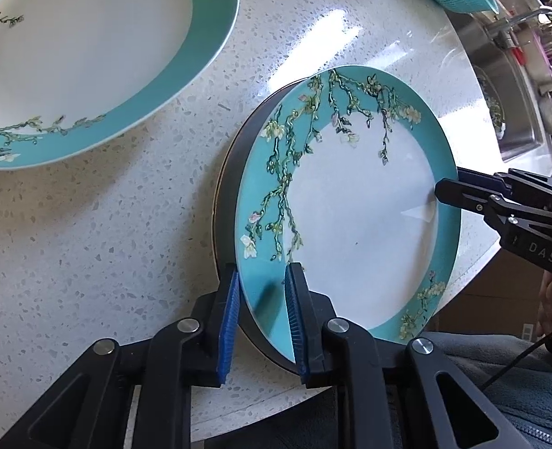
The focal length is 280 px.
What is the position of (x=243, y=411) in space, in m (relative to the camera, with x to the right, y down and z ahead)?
(-0.021, 0.124, 0.153)

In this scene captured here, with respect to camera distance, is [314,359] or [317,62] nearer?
[314,359]

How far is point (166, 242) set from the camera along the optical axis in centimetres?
13.8

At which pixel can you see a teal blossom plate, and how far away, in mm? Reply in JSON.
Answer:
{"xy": [351, 201], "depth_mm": 158}

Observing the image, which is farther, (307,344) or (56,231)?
(56,231)

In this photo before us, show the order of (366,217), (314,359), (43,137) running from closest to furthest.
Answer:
(314,359)
(43,137)
(366,217)

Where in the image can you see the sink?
(509,101)

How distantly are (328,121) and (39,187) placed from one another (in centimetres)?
16.7

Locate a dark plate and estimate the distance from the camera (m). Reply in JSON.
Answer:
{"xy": [230, 192], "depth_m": 0.123}

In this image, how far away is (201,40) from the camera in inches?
4.73

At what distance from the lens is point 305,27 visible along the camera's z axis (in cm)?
17.6

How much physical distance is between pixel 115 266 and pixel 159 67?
10.9 cm

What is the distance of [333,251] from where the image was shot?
0.505ft

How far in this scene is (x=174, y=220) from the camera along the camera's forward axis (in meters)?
0.140

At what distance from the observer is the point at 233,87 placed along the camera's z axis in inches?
6.06

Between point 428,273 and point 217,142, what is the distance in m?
0.192

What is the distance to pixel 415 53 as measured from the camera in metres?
0.232

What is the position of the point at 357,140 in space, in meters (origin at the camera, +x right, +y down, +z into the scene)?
(0.050, -0.050, 0.158)

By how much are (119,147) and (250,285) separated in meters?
0.100

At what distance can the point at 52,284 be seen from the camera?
11.0 centimetres
